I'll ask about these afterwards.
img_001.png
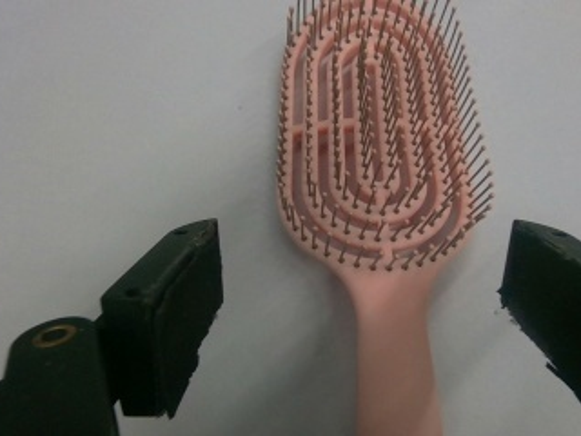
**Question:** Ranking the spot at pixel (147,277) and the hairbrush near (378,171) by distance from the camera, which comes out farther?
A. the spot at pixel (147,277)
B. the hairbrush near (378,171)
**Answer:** B. the hairbrush near (378,171)

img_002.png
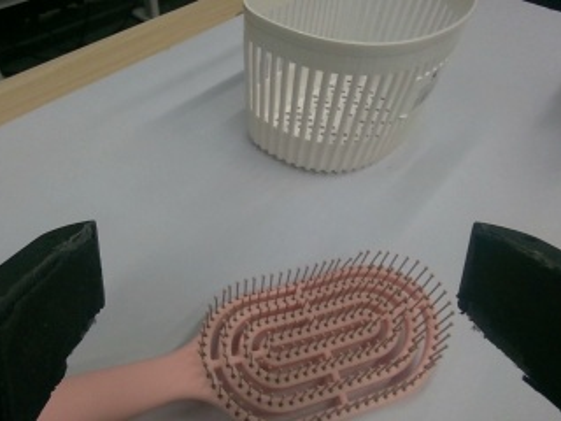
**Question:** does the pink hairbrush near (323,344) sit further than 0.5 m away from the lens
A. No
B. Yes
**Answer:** A. No

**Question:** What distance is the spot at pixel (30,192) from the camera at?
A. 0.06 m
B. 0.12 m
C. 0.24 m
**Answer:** C. 0.24 m

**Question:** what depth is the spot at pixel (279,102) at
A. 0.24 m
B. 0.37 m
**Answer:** A. 0.24 m

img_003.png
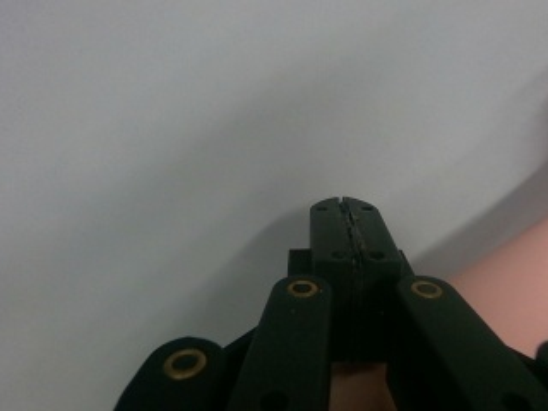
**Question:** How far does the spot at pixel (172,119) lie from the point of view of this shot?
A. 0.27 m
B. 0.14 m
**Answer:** B. 0.14 m

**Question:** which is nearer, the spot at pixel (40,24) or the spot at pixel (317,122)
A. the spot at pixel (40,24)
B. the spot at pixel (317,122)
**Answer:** B. the spot at pixel (317,122)

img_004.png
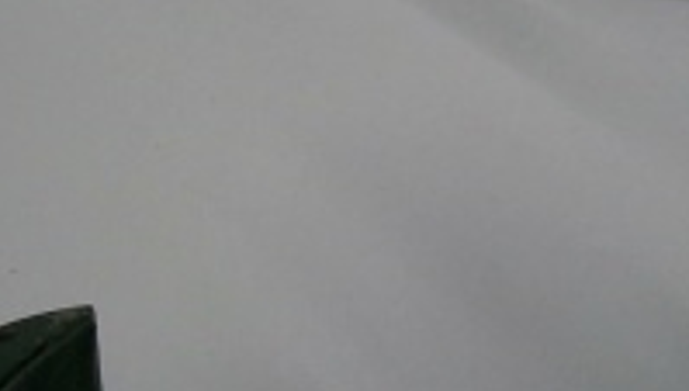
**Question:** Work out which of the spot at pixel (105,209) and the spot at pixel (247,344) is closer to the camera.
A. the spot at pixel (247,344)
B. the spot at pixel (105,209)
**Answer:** A. the spot at pixel (247,344)

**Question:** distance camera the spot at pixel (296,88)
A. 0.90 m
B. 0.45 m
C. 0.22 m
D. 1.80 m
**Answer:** C. 0.22 m

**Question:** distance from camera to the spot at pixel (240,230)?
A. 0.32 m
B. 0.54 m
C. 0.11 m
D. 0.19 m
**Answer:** D. 0.19 m

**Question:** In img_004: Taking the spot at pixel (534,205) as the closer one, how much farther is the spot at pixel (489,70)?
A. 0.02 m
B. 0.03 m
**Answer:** B. 0.03 m

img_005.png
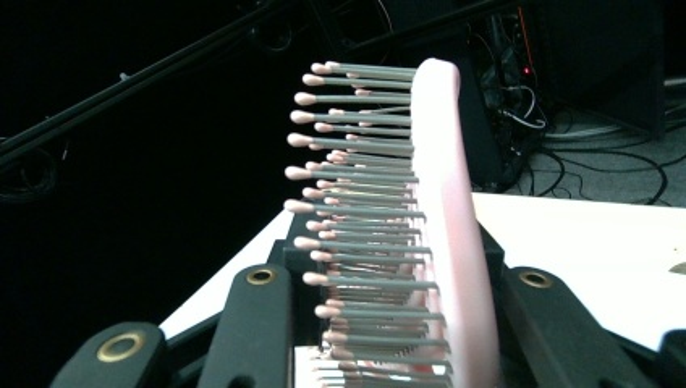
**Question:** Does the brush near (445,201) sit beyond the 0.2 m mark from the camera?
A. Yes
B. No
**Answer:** B. No

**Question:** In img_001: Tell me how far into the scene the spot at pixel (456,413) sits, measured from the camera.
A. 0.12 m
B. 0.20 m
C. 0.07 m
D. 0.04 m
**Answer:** A. 0.12 m

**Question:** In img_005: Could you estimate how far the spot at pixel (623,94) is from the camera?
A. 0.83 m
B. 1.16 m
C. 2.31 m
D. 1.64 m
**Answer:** B. 1.16 m

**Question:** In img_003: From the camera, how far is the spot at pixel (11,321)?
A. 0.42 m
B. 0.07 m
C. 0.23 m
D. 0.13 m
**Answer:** D. 0.13 m

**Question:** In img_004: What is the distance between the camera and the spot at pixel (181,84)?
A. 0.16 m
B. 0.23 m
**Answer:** B. 0.23 m

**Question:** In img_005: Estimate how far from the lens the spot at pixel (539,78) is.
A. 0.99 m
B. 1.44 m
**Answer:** B. 1.44 m

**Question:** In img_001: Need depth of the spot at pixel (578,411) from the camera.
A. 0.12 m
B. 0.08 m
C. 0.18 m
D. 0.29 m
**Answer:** A. 0.12 m

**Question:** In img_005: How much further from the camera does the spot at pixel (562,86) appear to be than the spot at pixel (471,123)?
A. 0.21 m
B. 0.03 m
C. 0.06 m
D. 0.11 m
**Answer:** A. 0.21 m

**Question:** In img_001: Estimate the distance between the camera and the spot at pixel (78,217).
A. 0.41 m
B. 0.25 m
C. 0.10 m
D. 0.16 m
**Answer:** D. 0.16 m

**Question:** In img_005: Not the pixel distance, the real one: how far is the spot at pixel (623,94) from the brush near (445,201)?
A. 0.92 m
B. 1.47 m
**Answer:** B. 1.47 m

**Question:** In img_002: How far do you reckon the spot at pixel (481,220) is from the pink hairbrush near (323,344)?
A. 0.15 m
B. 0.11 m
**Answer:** A. 0.15 m

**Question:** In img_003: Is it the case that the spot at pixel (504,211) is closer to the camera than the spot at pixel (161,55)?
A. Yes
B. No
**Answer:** A. Yes

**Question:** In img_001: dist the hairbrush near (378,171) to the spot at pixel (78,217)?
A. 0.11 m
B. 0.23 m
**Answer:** A. 0.11 m

